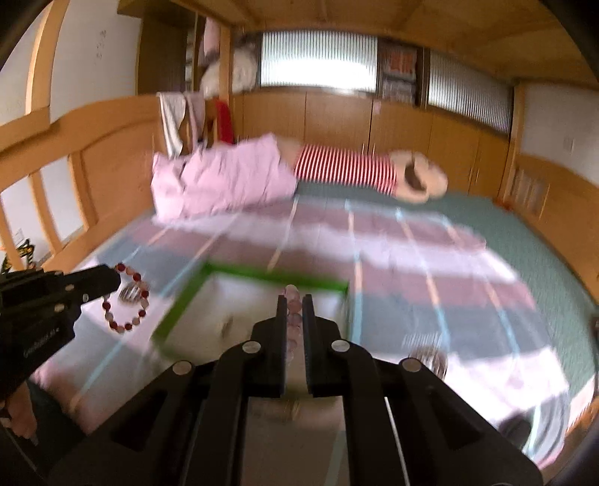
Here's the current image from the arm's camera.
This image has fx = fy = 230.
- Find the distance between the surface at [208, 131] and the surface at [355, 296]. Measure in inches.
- Roughly 44.3 in in a straight line.
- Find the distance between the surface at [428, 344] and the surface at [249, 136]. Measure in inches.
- Roughly 54.1 in in a straight line.
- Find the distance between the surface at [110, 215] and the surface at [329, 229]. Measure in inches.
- Roughly 27.8 in in a straight line.
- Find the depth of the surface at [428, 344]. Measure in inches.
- The depth is 13.3 in.
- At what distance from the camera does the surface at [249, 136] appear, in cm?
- It's roughly 129.0 cm from the lens.
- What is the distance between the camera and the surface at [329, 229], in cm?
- It's roughly 69.8 cm from the lens.
